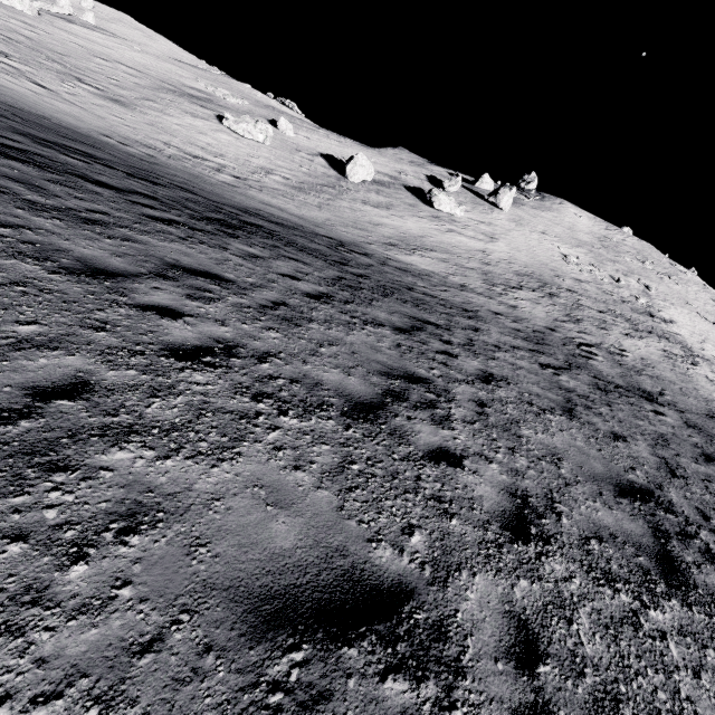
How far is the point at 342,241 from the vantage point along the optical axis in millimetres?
16516

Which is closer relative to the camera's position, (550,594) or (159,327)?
(550,594)

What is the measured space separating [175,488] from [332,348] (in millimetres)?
3621

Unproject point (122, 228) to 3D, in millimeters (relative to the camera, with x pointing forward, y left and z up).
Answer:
(6824, 4489, 2463)

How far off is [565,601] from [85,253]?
7275mm

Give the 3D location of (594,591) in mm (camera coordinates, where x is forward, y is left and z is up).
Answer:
(3441, -2285, -2253)

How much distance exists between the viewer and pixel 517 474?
479cm

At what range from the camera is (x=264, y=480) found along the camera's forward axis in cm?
299

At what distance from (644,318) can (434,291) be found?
2239cm

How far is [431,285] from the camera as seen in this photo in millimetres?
15414

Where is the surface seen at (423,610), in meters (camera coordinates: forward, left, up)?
(2.56, -0.48, -1.81)

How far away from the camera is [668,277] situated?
46.1 meters

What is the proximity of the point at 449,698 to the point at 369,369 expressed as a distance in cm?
411

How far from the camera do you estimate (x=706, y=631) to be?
3598 mm

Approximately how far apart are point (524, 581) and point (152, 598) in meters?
2.96

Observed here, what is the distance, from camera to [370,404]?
4809 millimetres

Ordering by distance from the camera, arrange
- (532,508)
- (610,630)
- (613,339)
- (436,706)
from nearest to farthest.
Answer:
(436,706) → (610,630) → (532,508) → (613,339)

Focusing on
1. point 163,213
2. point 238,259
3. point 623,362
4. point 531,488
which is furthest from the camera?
point 623,362

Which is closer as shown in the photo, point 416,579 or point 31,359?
point 416,579

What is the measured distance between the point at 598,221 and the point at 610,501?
6707cm

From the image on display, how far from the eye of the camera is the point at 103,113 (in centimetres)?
2056

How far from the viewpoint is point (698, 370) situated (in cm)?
1991
